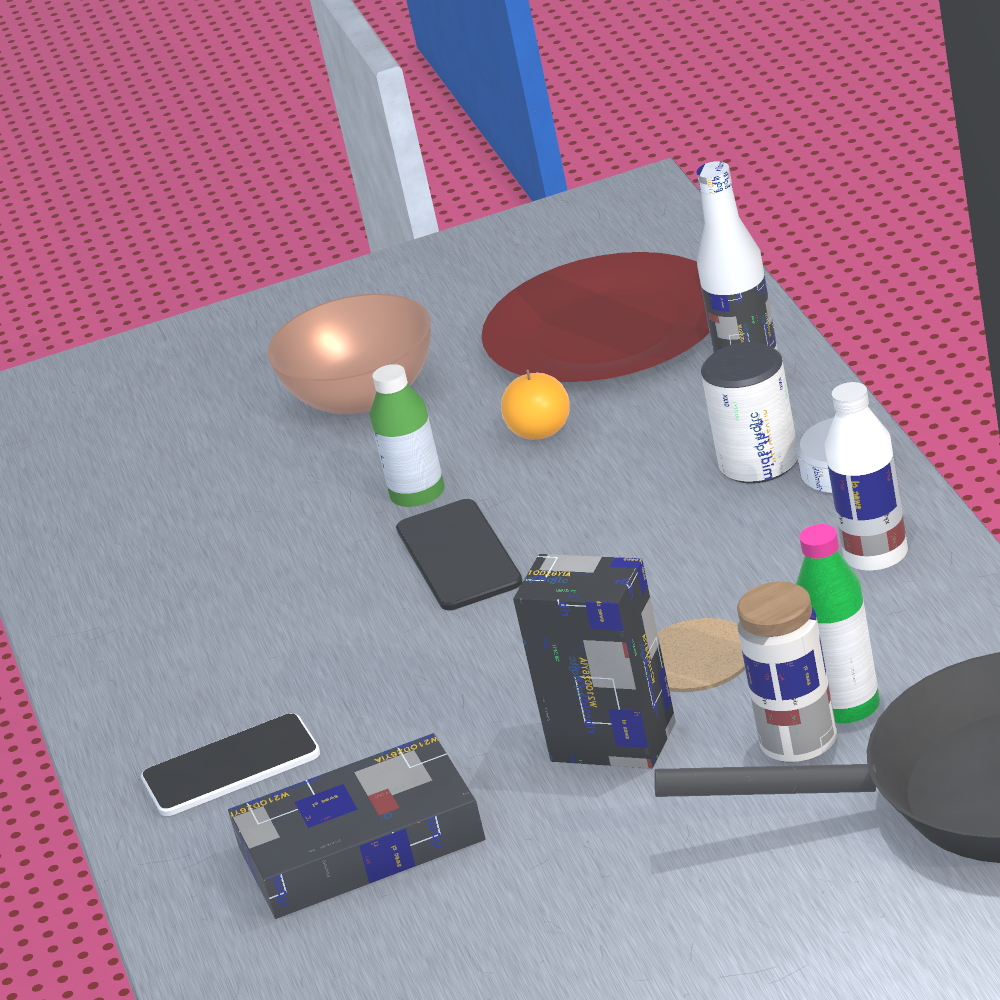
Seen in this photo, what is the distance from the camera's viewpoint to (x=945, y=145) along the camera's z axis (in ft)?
18.876

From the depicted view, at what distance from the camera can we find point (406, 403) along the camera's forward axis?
3.304 m

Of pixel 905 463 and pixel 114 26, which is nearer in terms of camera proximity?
pixel 905 463

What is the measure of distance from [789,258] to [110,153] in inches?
54.66

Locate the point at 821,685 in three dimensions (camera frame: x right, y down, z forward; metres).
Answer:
(0.257, 0.148, 2.882)

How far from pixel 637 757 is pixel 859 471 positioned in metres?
0.329

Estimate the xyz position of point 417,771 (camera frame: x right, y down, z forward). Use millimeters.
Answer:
(-67, 221, 2931)

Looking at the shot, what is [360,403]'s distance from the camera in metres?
3.468

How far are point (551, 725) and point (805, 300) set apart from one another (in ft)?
8.383

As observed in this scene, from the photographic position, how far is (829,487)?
322.5 cm

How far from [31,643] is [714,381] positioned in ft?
2.179

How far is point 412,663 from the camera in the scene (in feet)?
10.291

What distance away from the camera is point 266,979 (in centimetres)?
281.1

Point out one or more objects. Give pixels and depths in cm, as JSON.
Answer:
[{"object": "can", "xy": [750, 412], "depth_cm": 322.7}, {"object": "plate", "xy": [599, 317], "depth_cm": 357.3}]

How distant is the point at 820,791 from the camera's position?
9.240ft

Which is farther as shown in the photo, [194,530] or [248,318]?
[248,318]

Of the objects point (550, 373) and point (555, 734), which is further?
point (550, 373)

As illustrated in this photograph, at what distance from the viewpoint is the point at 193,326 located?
3727mm
